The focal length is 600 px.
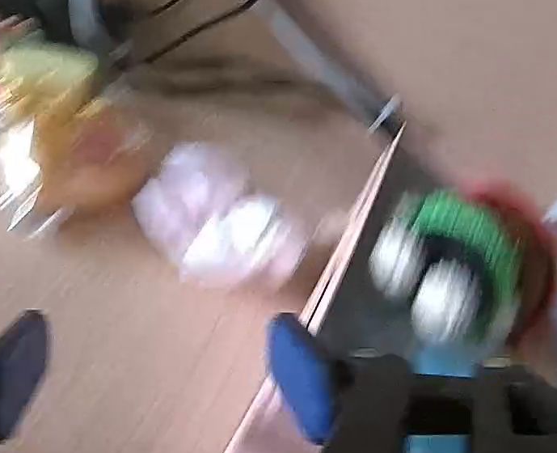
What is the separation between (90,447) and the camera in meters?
0.203

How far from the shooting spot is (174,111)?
385mm

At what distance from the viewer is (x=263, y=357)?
265 mm

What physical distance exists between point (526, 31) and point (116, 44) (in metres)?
0.278

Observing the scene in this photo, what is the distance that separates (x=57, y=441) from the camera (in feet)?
0.657

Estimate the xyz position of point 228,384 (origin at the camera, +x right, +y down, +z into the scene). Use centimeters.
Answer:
(-1.9, 6.6, 24.8)

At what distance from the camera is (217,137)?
0.380 meters

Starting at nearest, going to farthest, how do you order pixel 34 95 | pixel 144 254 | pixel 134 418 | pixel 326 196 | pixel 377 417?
pixel 377 417 → pixel 134 418 → pixel 144 254 → pixel 34 95 → pixel 326 196

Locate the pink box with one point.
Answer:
(318, 307)

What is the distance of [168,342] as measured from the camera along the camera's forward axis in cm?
25.3

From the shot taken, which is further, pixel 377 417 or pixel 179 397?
pixel 179 397

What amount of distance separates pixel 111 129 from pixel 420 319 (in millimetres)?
172

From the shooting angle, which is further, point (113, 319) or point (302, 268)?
point (302, 268)

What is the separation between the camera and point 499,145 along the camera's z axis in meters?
0.415

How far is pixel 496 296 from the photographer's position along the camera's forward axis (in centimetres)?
24.6

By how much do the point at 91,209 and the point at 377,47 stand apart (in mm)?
228

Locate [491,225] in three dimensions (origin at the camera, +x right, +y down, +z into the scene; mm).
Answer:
(95, 1, 259)

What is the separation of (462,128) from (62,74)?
271mm
